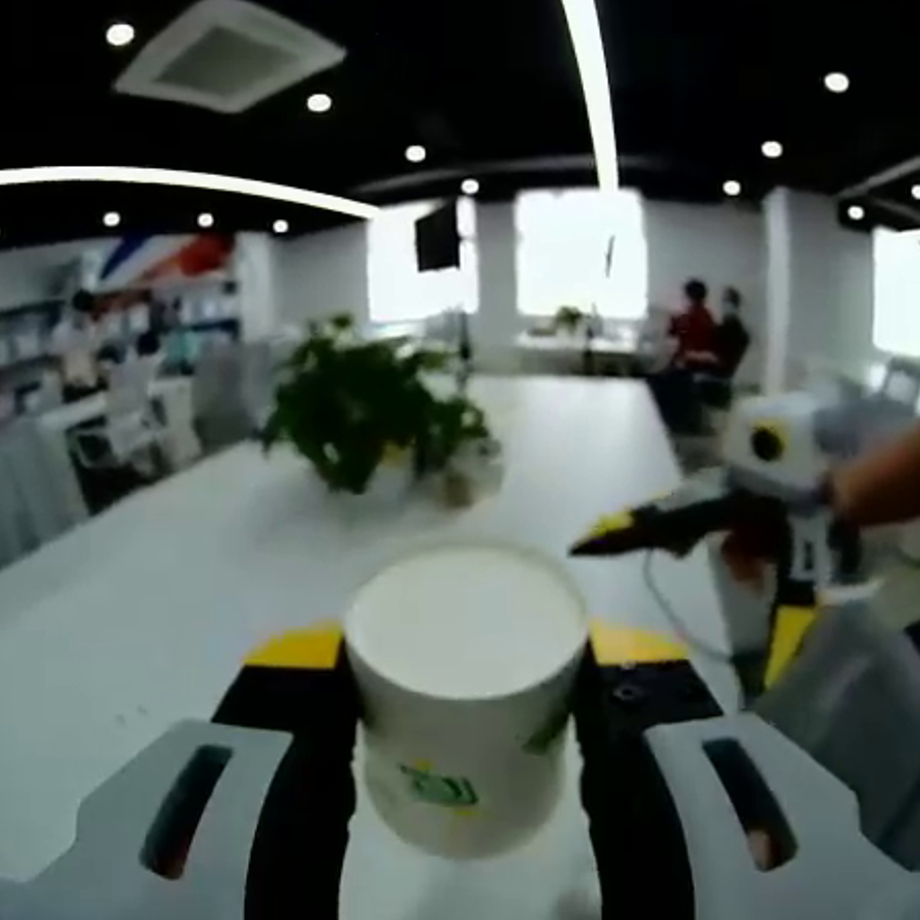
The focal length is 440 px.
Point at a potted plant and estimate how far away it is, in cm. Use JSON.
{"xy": [368, 413], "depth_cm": 65.1}
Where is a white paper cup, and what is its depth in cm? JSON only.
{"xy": [465, 717], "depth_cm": 6.9}
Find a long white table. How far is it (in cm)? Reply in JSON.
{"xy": [163, 594], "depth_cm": 52.3}
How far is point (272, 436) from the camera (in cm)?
67.8
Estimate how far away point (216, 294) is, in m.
5.131
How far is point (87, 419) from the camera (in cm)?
190.9
